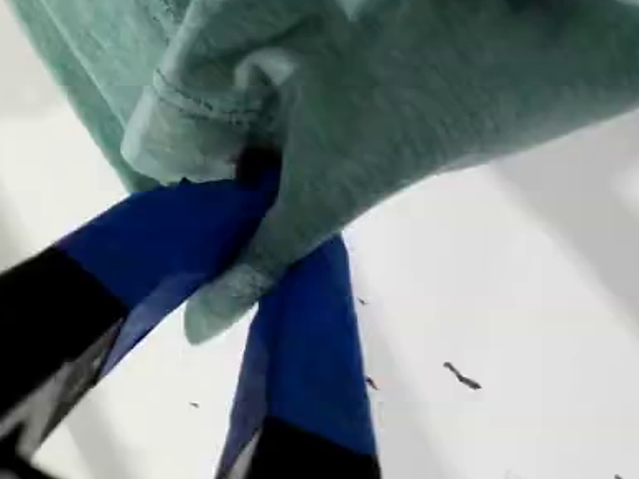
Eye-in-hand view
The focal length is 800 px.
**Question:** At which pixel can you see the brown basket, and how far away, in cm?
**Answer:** Not visible

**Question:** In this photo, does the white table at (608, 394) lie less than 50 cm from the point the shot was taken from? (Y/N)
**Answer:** Y

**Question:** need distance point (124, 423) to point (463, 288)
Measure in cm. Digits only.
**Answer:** 20.3

